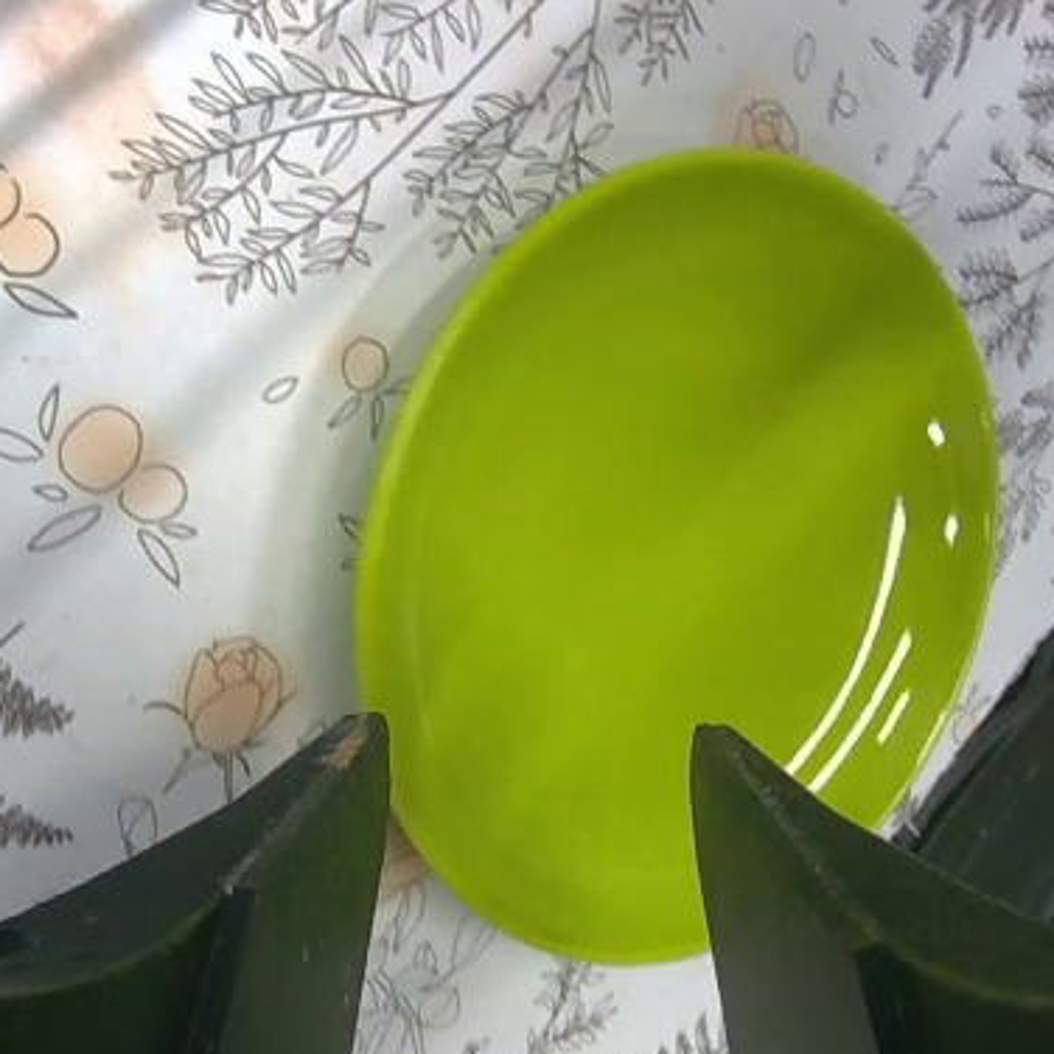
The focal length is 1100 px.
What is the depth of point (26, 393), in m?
0.154
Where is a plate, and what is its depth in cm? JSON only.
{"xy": [690, 475], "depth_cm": 21.1}
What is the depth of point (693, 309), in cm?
20.0
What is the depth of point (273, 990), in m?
0.090
